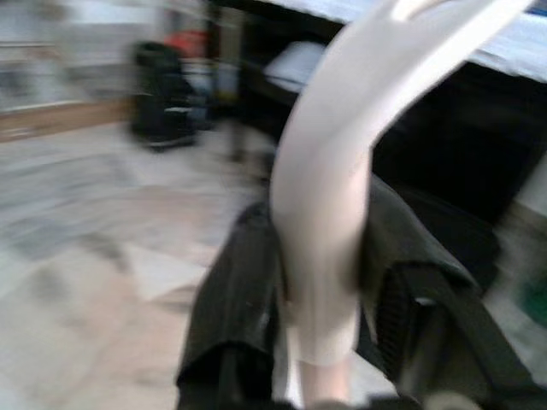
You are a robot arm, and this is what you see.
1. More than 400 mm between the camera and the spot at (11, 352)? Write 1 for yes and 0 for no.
1
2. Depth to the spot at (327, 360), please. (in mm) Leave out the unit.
102
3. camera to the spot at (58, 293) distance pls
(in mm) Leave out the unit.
856
